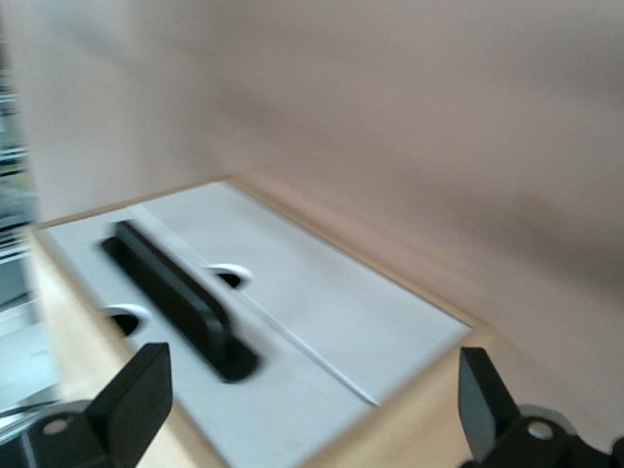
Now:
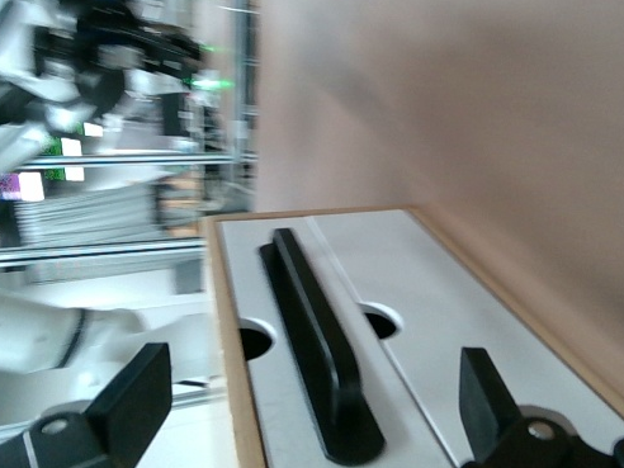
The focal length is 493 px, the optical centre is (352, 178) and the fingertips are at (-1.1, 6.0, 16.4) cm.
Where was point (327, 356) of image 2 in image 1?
[202, 310]
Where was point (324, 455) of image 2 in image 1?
[221, 382]
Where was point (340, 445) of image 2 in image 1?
[228, 370]
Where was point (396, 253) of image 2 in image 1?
[227, 219]
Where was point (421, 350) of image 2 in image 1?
[270, 289]
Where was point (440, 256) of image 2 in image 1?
[265, 214]
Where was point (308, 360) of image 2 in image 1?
[183, 320]
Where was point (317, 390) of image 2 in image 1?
[198, 339]
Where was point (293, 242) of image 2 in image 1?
[135, 231]
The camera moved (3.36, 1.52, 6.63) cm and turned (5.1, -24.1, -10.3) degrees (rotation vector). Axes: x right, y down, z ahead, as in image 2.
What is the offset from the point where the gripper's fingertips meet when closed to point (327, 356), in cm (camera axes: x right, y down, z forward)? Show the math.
In image 1: (202, 310)
Lens distortion: small
With the camera's turn undone = (202, 310) rotated by (-5.1, 24.1, 10.3) degrees = (387, 341)
Shift in x = 387 - 327 = 60 px
Pixels from centre = 387 - 352 = 35 px
Depth = (focal length * move right - pixels from centre * move ahead) / shift = (493 * 3.36 - 35 * 6.63) / 60 = (1656.48 - 232.05) / 60 = 1424.43 / 60 = 23.7 cm
Right of the camera = (x - centre x) * depth / focal length = (327 - 352) * 23.7 / 493 = -1.2 cm
Down from the camera = (y - centre y) * depth / focal length = (356 - 178) * 23.7 / 493 = 8.6 cm
From the fingertips = (right, down, depth) - fingertips = (-1.2, 8.6, 23.7) - (-1.1, 6.0, 16.4) = (-0.1, 2.6, 7.3) cm
Between the fingers? no
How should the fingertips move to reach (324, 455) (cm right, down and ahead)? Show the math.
In image 1: (221, 382)
Lens distortion: small
With the camera's turn undone = (221, 382) rotated by (-5.1, 24.1, 10.3) degrees = (391, 419)
Shift in x = 391 - 324 = 67 px
Pixels from centre = 391 - 352 = 39 px
Depth = (focal length * move right - pixels from centre * move ahead) / shift = (493 * 3.36 - 39 * 6.63) / 67 = (1656.48 - 258.57) / 67 = 1397.91 / 67 = 20.9 cm
Right of the camera: about -1.2 cm
Down from the camera: about 11.9 cm
From the fingertips = (right, down, depth) - fingertips = (-1.2, 11.9, 20.9) - (-1.1, 6.0, 16.4) = (-0.1, 5.9, 4.5) cm
Between the fingers? no
